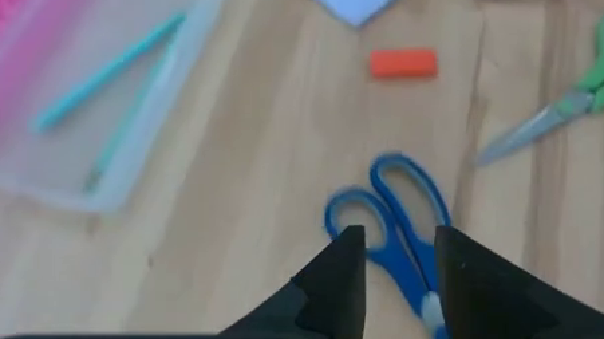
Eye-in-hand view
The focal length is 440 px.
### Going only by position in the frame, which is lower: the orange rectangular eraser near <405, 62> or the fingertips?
The fingertips

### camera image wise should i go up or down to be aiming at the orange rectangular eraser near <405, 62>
Up

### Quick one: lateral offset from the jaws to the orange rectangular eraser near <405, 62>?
Right: 21 mm

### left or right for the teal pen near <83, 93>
Left

